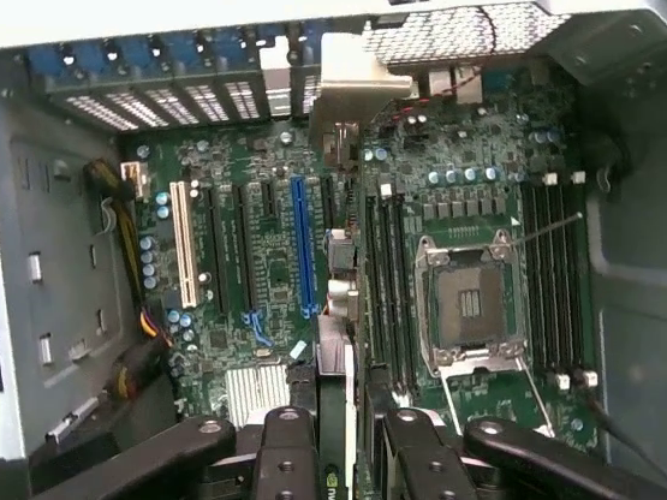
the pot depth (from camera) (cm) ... no pot visible
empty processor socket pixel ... x=469, y=307
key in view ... no
